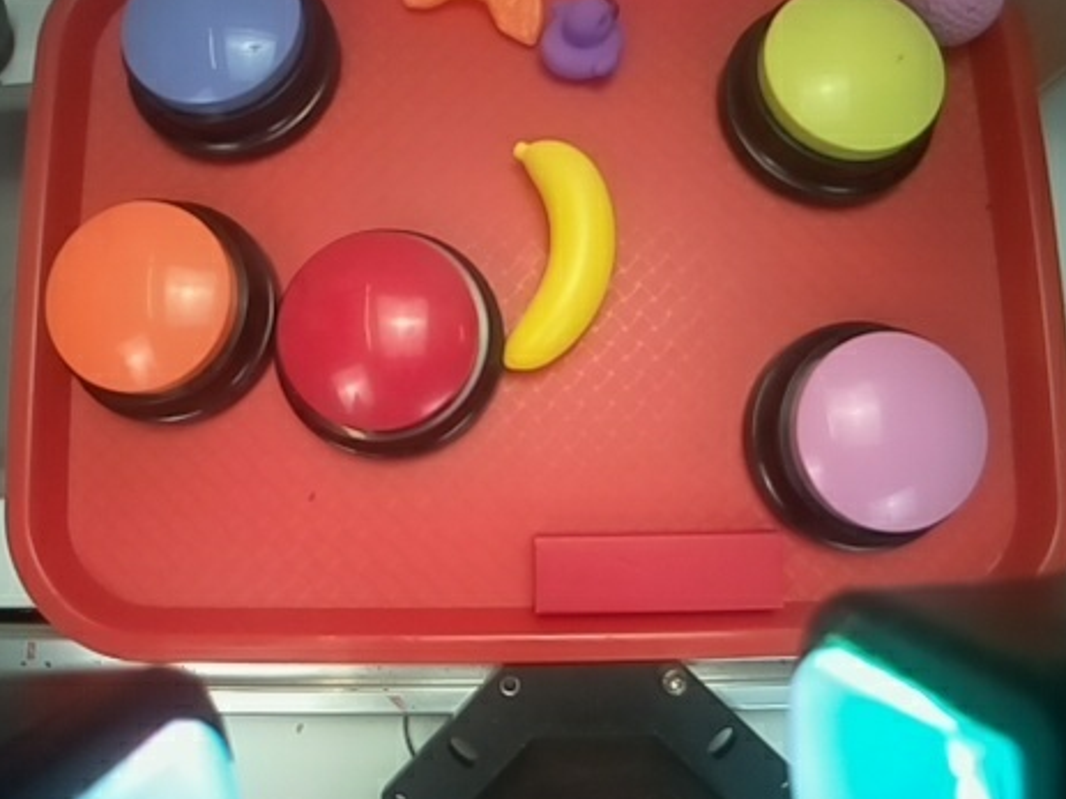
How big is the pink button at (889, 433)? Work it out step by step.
True size ≈ 7.0 cm
Edge pixels: (889, 332), (889, 533)
Apparent size = 533 - 332 = 201 px
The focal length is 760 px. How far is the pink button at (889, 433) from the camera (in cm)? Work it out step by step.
Distance = focal length * true size / apparent size = 760 * 7.0 / 201 = 26.5 cm
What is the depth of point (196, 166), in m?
0.298
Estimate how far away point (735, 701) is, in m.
0.285
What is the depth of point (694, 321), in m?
0.298
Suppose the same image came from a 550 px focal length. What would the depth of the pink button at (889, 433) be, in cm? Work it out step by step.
Distance = focal length * true size / apparent size = 550 * 7.0 / 201 = 19.2 cm
